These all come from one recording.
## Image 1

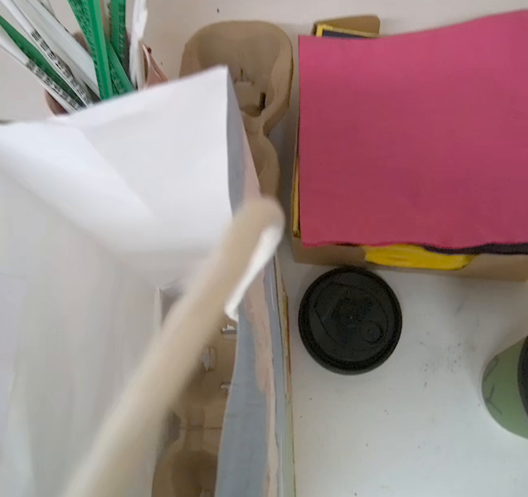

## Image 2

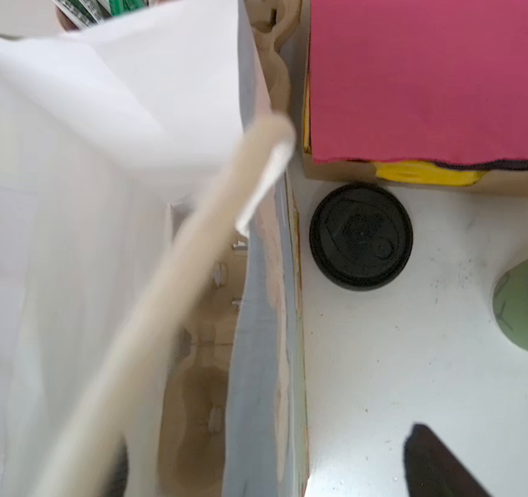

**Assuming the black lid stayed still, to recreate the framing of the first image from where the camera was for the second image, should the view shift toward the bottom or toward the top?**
toward the top

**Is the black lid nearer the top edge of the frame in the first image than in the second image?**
no

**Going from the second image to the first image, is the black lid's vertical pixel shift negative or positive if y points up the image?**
negative

